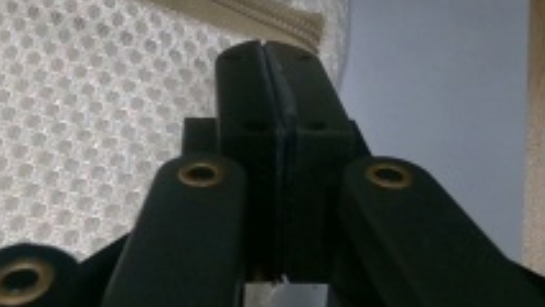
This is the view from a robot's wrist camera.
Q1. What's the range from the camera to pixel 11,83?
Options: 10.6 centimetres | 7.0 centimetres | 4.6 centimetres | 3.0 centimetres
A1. 10.6 centimetres

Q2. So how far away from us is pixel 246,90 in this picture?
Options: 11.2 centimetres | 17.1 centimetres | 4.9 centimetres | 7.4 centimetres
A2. 7.4 centimetres

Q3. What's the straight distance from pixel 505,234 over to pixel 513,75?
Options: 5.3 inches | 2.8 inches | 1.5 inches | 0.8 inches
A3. 1.5 inches

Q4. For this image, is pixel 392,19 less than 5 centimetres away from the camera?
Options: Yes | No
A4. No

